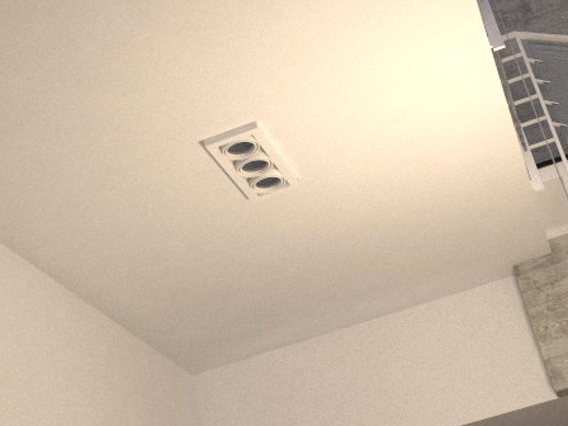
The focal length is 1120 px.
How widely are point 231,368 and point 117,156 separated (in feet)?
9.53

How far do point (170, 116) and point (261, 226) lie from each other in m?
1.25

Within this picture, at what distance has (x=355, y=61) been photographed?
15.4ft

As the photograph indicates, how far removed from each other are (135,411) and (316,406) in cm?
136

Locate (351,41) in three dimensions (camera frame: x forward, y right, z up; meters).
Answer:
(4.57, 0.27, 0.70)

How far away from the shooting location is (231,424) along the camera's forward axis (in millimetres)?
7384

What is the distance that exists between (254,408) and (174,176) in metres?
2.61

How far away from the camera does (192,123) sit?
4859 mm

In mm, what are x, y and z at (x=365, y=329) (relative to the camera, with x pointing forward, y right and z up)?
(7353, 528, -752)

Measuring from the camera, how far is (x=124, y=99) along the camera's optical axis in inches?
181

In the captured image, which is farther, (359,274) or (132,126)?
(359,274)

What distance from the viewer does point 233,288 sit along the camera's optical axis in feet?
21.3

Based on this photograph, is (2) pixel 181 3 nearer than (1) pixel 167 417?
Yes

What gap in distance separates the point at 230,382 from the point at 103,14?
3.90 metres

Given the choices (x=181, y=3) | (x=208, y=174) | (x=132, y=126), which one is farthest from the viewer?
(x=208, y=174)

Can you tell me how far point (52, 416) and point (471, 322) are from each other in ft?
9.54

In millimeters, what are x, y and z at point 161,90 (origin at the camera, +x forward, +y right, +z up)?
(4590, -504, 504)

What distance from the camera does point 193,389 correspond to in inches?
297

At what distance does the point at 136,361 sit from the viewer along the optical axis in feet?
21.9

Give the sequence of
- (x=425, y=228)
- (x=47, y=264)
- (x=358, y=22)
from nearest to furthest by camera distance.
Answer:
(x=358, y=22), (x=47, y=264), (x=425, y=228)

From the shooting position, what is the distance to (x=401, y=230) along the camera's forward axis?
6251 millimetres

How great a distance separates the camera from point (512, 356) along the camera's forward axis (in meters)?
6.99

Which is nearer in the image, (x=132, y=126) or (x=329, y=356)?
(x=132, y=126)
